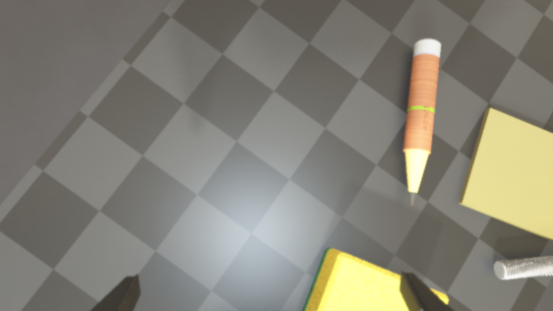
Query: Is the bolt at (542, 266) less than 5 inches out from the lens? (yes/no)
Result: No
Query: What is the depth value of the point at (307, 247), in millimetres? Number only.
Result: 216
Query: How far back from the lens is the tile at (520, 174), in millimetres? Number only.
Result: 231
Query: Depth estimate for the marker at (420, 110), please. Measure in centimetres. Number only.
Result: 21.9
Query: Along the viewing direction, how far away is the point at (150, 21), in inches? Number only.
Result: 8.8
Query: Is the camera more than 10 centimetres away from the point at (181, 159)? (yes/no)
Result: Yes
